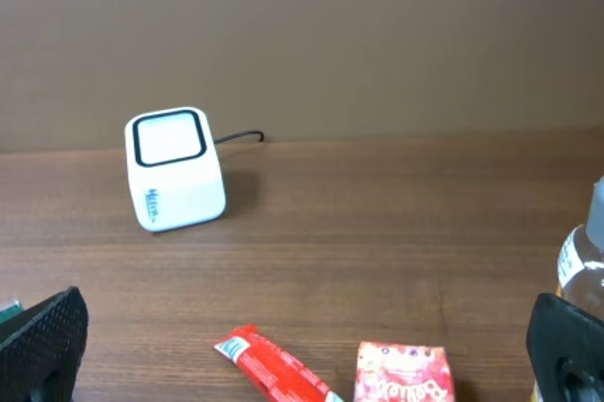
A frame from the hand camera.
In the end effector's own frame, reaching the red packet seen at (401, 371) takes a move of 2 in right, 6 in down and 5 in forward.
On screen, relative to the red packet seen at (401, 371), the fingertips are higher.
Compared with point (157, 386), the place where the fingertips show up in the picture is higher.
